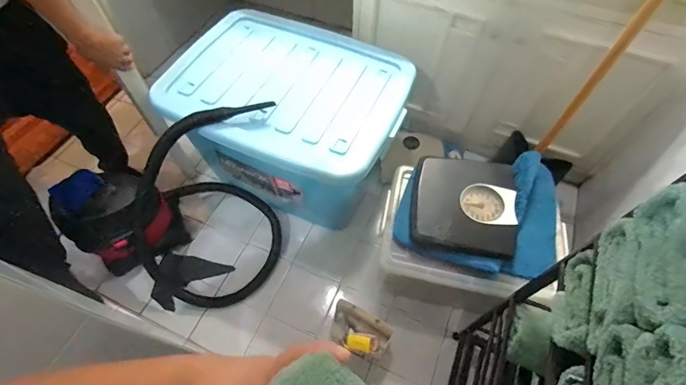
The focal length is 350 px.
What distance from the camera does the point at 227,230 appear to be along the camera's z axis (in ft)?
4.694

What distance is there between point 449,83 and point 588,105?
19.07 inches

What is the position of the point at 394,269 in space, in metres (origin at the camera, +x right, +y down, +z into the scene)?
(0.149, 0.223, 1.021)

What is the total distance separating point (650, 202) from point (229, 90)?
1.095 metres

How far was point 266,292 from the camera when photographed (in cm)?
131.0

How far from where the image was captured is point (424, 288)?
4.262 feet

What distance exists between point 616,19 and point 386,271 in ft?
3.036

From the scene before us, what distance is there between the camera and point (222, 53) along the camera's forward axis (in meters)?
1.205

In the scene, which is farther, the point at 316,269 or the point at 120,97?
the point at 120,97

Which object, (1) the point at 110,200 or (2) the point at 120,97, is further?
(2) the point at 120,97

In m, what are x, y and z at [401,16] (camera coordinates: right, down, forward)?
(0.200, -0.604, 1.206)

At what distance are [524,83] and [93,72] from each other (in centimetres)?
185.1

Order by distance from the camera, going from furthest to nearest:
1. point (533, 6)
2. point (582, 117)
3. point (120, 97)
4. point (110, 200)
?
1. point (120, 97)
2. point (582, 117)
3. point (110, 200)
4. point (533, 6)

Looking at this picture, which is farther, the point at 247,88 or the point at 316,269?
the point at 316,269

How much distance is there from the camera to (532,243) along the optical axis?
1005mm

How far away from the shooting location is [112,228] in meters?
1.179

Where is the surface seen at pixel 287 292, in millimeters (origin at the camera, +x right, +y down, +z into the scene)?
(-210, 377, 1326)

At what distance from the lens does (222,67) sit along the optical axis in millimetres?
1183

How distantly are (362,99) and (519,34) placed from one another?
0.520m

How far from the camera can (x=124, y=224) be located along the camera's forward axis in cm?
117.6

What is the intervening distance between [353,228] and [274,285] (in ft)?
1.263

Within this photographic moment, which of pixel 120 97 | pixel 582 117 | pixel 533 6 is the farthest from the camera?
pixel 120 97

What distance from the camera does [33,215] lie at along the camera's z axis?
101.6 cm
